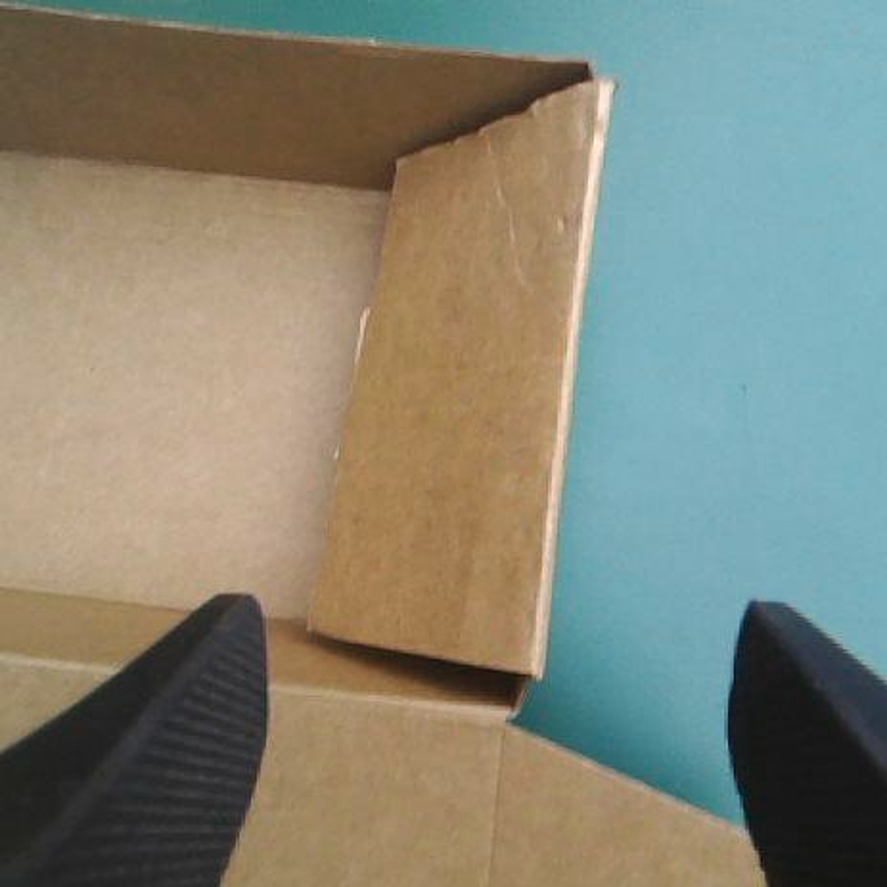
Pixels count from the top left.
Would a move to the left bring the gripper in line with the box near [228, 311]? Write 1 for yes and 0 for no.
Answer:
1
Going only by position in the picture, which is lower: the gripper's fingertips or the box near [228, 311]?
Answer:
the gripper's fingertips
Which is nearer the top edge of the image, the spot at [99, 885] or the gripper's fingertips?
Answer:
the gripper's fingertips
